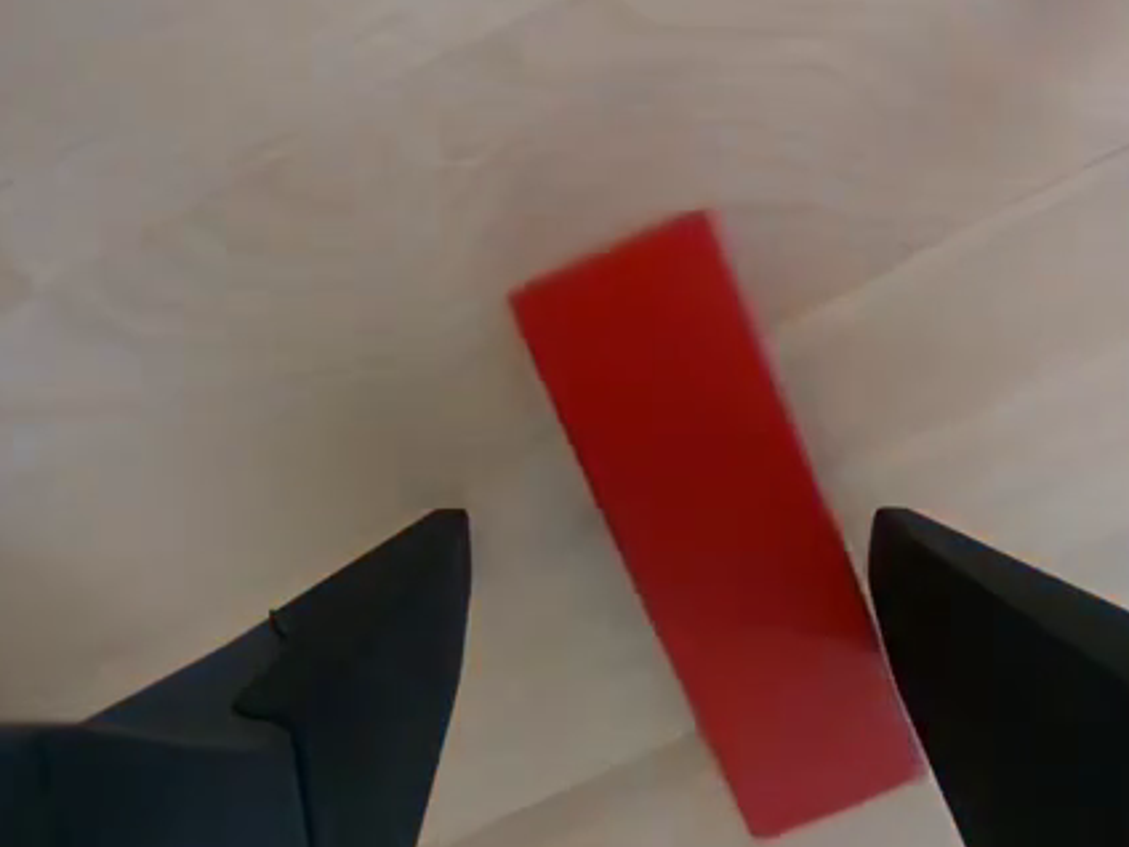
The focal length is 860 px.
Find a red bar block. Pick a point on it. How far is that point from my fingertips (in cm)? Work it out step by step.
Where the fingertips would meet: pixel (654, 548), depth ≈ 11.0 cm
Red bar block: pixel (701, 512), depth ≈ 11.0 cm
Forward = object depth − fingertip depth = 11.0 − 11.0 = 0.0 cm
Right of the fingertips ≈ 0.6 cm
Down from the fingertips ≈ -0.4 cm
Straight-line distance = √(forward² + right² + down²) = √(0.0² + 0.6² + (-0.4)²) = 0.7 cm
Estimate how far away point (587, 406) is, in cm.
10.8
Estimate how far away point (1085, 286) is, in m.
0.13
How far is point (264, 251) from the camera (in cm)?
11.5
